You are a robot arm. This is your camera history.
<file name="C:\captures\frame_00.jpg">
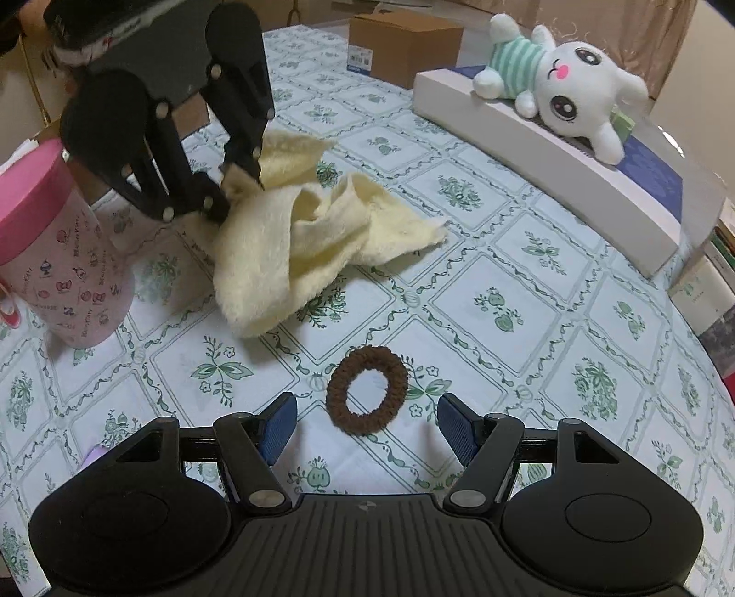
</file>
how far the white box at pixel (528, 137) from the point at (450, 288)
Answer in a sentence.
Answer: The distance of the white box at pixel (528, 137) from the point at (450, 288) is about 209 mm.
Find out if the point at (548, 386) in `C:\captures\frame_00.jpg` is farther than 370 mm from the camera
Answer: Nope.
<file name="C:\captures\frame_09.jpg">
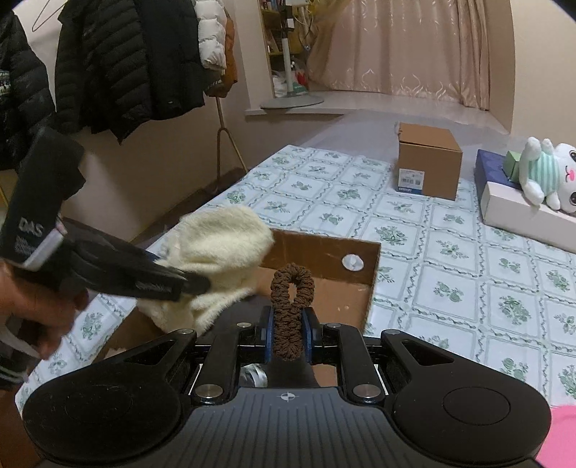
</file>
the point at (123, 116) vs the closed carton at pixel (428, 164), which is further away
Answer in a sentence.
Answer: In terms of distance to the camera, between the point at (123, 116) and the closed carton at pixel (428, 164) the larger belongs to the point at (123, 116).
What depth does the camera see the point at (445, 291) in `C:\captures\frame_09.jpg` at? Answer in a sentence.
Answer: Measured from the camera, the point at (445, 291) in `C:\captures\frame_09.jpg` is 291 mm away.
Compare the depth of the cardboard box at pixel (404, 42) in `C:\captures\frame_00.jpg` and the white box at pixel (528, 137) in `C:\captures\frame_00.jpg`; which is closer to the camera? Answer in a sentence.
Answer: Of the cardboard box at pixel (404, 42) in `C:\captures\frame_00.jpg` and the white box at pixel (528, 137) in `C:\captures\frame_00.jpg`, the one in front from the camera's view is the white box.
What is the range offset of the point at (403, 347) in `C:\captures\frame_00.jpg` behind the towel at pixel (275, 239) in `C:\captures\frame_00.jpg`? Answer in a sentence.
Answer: The point at (403, 347) in `C:\captures\frame_00.jpg` is farther from the camera than the towel at pixel (275, 239) in `C:\captures\frame_00.jpg` by 53 mm.
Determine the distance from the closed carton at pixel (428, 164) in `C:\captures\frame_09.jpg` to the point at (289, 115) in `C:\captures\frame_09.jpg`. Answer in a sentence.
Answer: distance from the closed carton at pixel (428, 164) in `C:\captures\frame_09.jpg` to the point at (289, 115) in `C:\captures\frame_09.jpg` is roughly 1182 mm
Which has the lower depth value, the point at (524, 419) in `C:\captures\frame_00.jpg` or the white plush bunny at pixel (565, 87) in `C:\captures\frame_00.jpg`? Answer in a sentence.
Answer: In the comparison between the point at (524, 419) in `C:\captures\frame_00.jpg` and the white plush bunny at pixel (565, 87) in `C:\captures\frame_00.jpg`, the closer to the camera is the point at (524, 419) in `C:\captures\frame_00.jpg`.
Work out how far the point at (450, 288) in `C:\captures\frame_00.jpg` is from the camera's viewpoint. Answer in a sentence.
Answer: The point at (450, 288) in `C:\captures\frame_00.jpg` has a depth from the camera of 250 mm.
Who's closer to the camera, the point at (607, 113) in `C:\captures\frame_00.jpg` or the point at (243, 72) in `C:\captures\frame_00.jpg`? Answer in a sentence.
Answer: Comparing the point at (607, 113) in `C:\captures\frame_00.jpg` and the point at (243, 72) in `C:\captures\frame_00.jpg`, the smaller distance from the camera belongs to the point at (243, 72) in `C:\captures\frame_00.jpg`.
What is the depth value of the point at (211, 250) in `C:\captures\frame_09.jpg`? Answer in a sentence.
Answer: The point at (211, 250) in `C:\captures\frame_09.jpg` appears at a camera distance of 229 mm.
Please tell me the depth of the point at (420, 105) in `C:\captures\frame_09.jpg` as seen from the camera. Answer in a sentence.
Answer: In camera coordinates, the point at (420, 105) in `C:\captures\frame_09.jpg` has a depth of 1331 mm.
